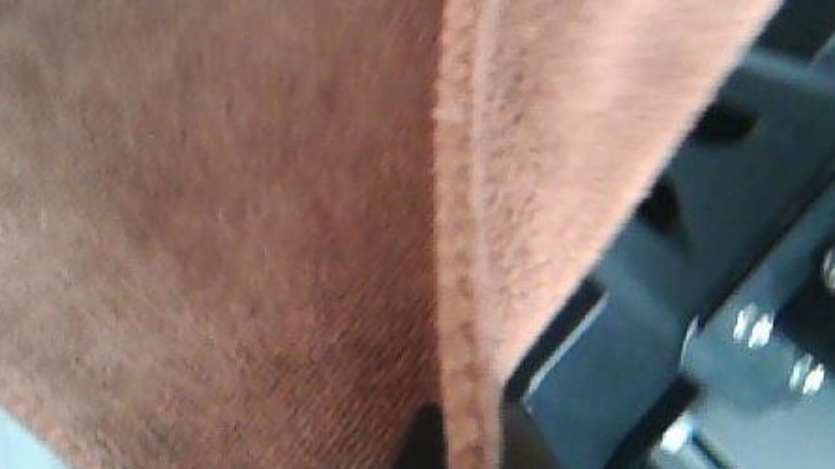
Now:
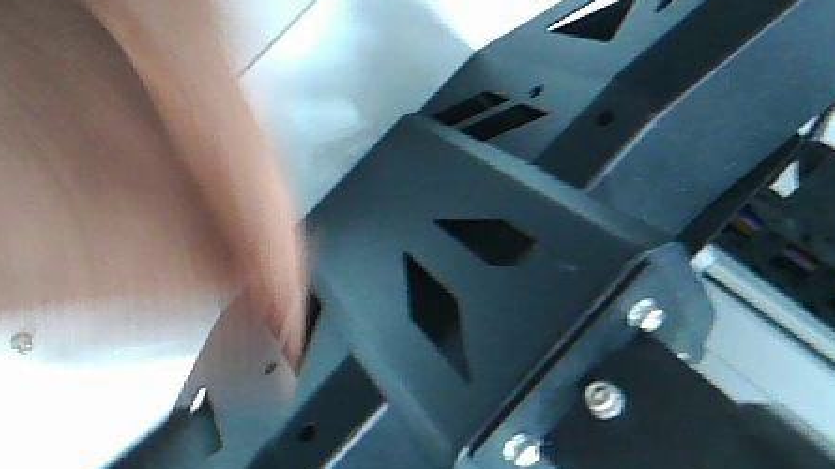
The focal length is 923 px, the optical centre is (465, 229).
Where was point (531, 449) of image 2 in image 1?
[765, 325]
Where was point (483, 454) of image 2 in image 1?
[713, 329]
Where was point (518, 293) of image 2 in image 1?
[741, 170]
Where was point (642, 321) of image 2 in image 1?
out of view
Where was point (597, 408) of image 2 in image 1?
out of view
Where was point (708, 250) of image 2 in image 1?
out of view
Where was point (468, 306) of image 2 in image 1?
[686, 191]
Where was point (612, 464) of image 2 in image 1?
out of view
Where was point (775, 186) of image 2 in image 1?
out of view
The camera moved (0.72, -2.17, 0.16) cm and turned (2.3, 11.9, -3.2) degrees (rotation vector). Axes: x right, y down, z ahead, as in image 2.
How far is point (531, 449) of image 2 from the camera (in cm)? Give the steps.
Same point in image 1: (765, 325)
Lens distortion: small
With the camera's turn undone = (765, 325) rotated by (-2.3, -11.9, 3.2) degrees = (558, 369)
Shift in y = 369 − 449 = -80 px
Pixels from centre = 369 − 229 = 140 px
Depth = (focal length × move down − pixels from centre × move ahead) / shift = (923 × (-2.17) − 140 × 0.16) / (-80) = (-2002.91 − 22.4) / (-80) = -2025.31 / (-80) = 25.3 cm
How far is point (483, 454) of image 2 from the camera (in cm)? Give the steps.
Same point in image 1: (713, 329)
Lens distortion: small
With the camera's turn undone = (713, 329) rotated by (-2.3, -11.9, 3.2) degrees = (510, 371)
Shift in y = 371 − 454 = -83 px
Pixels from centre = 371 − 229 = 142 px
Depth = (focal length × move down − pixels from centre × move ahead) / shift = (923 × (-2.17) − 142 × 0.16) / (-83) = (-2002.91 − 22.72) / (-83) = -2025.63 / (-83) = 24.4 cm
